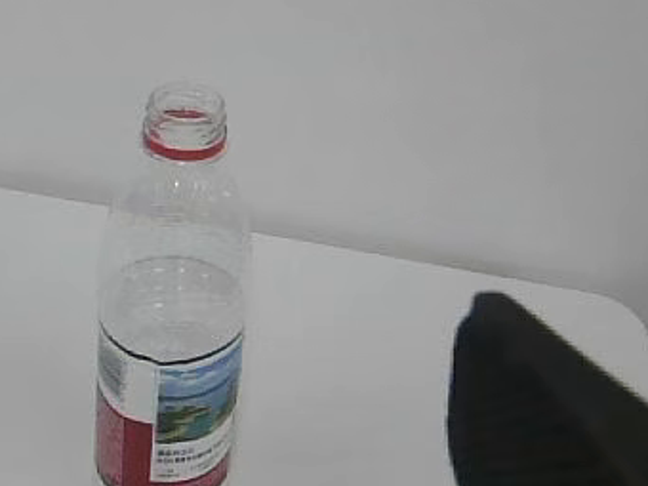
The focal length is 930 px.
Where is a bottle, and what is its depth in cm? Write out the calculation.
Position in the image: (176, 244)
Opposite edges: (99, 312), (242, 325)
Size in the image = √((242 - 99)² + (325 - 312)²) = 144 px
True size ≈ 5.6 cm
Distance from the camera = focal length · true size / size in the image = 930 · 5.6 / 144 = 36.2 cm
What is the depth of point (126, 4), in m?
0.594
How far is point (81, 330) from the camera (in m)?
0.544
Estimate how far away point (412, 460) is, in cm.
48.4
